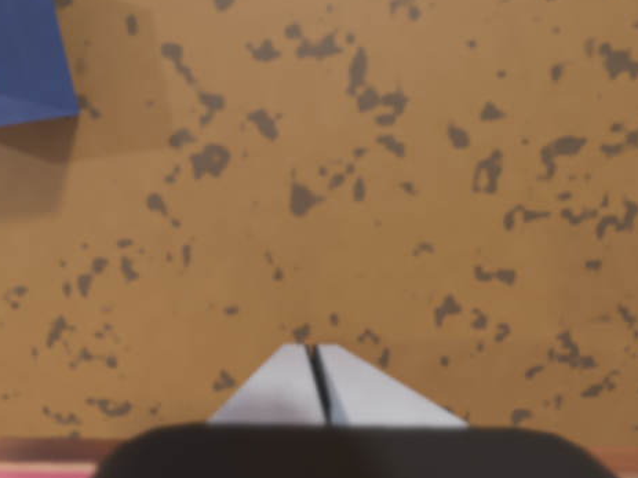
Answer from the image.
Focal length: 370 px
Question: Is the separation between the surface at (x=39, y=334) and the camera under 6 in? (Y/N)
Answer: Y

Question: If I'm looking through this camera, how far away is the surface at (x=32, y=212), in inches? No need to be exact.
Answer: 4

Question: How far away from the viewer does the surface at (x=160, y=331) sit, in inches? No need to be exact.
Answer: 4

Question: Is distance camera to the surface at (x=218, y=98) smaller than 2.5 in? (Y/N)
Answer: N

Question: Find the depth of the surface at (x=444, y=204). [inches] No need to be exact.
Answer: 4

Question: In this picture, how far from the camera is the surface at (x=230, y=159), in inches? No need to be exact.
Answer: 4

